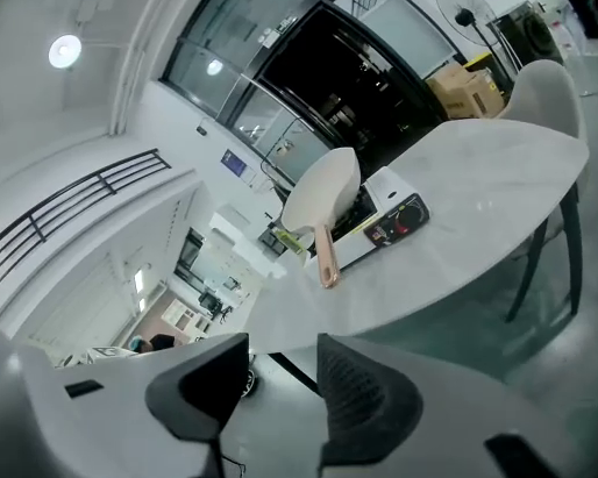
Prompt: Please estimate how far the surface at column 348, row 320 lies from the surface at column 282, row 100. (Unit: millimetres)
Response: 3067 mm

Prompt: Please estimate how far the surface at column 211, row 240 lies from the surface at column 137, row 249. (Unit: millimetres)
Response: 1614 mm

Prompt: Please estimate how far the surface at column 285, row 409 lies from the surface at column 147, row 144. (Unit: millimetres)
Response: 4939 mm

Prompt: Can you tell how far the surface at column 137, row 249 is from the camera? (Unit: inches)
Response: 109.3 in

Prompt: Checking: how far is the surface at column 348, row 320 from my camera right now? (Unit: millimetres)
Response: 344 mm

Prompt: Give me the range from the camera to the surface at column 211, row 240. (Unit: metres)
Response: 3.393 m

